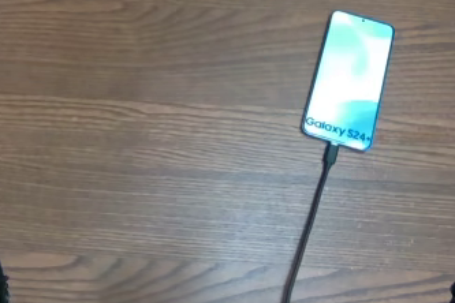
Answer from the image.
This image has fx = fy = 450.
the phone at pixel 339,119 left/right from fingers: right: 0.126m
the phone at pixel 339,119 along-axis offset from the gripper tips: 0.358m
